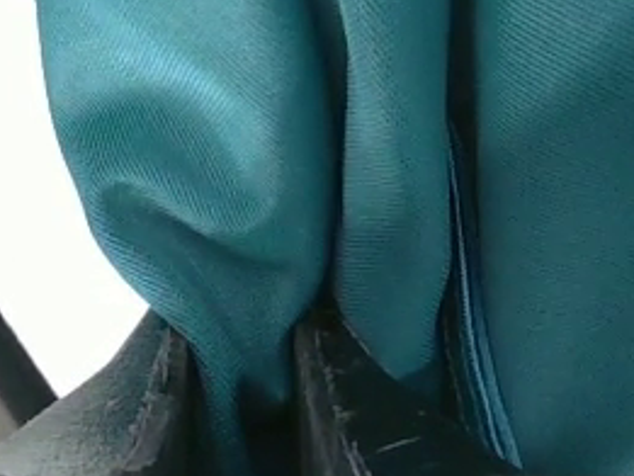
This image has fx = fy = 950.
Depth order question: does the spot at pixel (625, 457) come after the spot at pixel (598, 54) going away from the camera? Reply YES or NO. YES
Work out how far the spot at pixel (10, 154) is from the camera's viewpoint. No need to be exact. The spot at pixel (10, 154) sits 24 centimeters from the camera.
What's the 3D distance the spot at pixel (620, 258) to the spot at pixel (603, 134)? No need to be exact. A string stretched from the spot at pixel (620, 258) to the spot at pixel (603, 134) would measure 2 centimeters.
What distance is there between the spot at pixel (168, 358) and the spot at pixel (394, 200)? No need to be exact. The segment joining the spot at pixel (168, 358) and the spot at pixel (394, 200) has a length of 4 centimeters.
